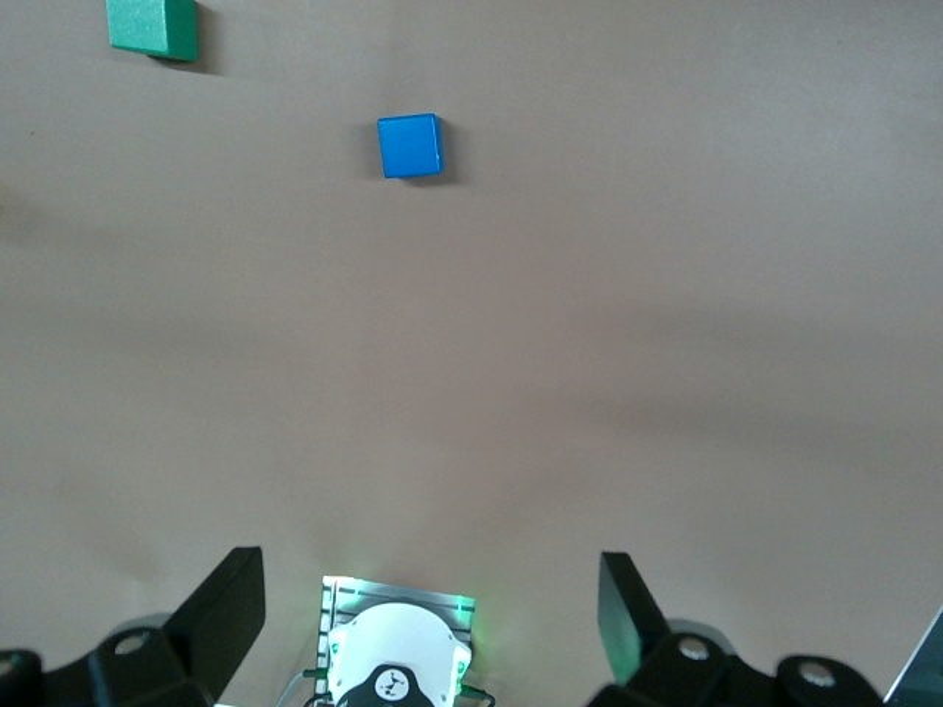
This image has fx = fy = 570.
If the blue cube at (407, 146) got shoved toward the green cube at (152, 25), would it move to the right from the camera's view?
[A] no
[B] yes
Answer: [A] no
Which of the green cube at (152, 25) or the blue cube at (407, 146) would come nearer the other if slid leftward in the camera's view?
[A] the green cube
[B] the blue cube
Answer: [B] the blue cube
